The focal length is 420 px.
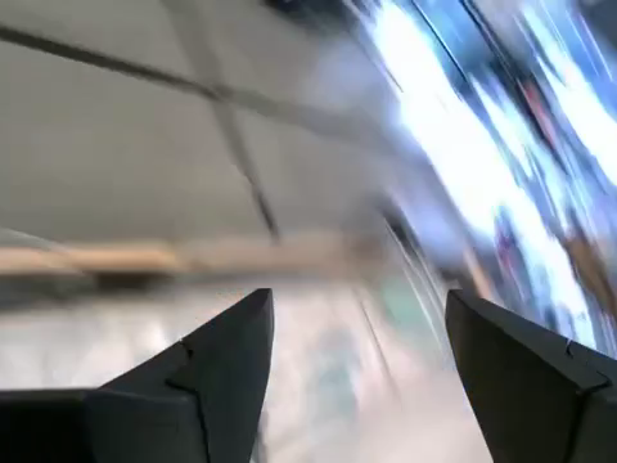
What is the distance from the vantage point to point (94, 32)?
0.460m

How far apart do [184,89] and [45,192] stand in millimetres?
237

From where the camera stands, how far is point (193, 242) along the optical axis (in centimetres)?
39.1

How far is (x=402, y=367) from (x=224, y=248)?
26.1 cm

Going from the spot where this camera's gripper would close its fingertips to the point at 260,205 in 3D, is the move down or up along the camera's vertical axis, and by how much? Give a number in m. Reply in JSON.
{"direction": "up", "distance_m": 0.050}

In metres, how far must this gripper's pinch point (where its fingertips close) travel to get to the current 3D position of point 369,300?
0.428

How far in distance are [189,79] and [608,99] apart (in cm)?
78.3

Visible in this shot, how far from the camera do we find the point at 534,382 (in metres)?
0.068

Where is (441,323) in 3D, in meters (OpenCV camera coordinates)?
(0.199, 0.137, 0.614)

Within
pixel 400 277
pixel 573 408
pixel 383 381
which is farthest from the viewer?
pixel 400 277

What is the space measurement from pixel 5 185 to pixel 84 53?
194mm

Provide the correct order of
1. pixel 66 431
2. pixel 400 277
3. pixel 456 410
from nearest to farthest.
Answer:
1. pixel 66 431
2. pixel 456 410
3. pixel 400 277

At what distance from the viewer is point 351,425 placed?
1.323 feet

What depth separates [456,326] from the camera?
0.098m

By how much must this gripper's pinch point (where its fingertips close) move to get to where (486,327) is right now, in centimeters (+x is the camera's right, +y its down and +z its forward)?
(2.3, -0.1, -2.5)

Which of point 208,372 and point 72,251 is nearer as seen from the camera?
point 208,372

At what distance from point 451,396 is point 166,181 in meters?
0.437

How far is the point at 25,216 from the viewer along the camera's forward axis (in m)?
0.307

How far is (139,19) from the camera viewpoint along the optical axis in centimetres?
52.5

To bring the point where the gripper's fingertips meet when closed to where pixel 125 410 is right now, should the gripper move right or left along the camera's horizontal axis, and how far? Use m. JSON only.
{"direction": "left", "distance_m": 0.032}

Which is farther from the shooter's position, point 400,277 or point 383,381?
point 400,277

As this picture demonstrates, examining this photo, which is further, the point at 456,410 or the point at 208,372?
the point at 456,410

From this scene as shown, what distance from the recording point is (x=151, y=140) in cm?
43.0

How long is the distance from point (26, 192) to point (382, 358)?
0.386m

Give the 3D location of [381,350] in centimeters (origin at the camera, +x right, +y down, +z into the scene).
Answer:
(8.6, 14.1, 49.0)

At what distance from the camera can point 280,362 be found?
0.388 m

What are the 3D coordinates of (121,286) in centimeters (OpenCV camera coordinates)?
(-14.6, 4.3, 32.8)
